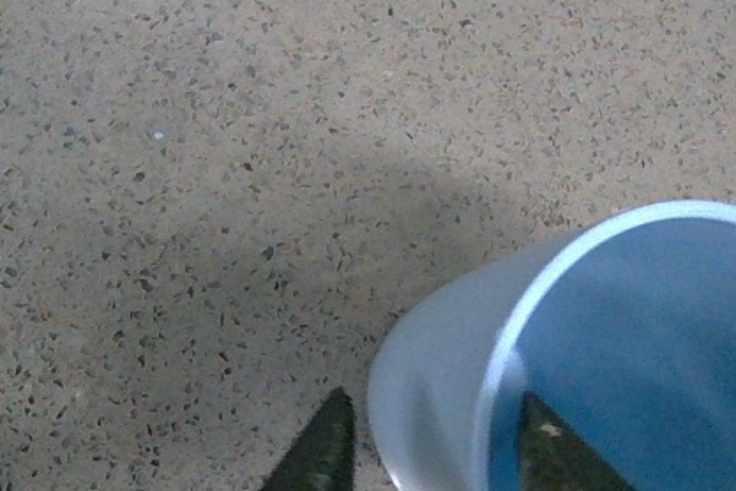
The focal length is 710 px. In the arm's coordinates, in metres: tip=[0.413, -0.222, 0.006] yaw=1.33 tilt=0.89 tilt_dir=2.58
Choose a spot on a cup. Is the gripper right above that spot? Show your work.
Cup: at (705, 347)
Where the gripper would land: (432, 415)
Error right in the image ≈ 0.067 m
Error up in the image ≈ 0.018 m
Image right, in the arm's axes = (cos(yaw), sin(yaw)) = (cos(1.33), sin(1.33)) = (0.238, 0.971)
Image up, in the arm's axes = (-sin(yaw), cos(yaw)) = (-0.971, 0.238)
Move = error right * image right + error up * image up = 0.067 * (0.238, 0.971) + 0.018 * (-0.971, 0.238) = (-0.002, 0.069) m
New position = tip + move = (0.413, -0.222) + (-0.002, 0.069) = (0.411, -0.153) m
Length of the move = sqrt((-0.002)^2 + 0.069^2) = 0.069 m
Lined up (within 0.02 m)? 0.069 >= 0.02, so no
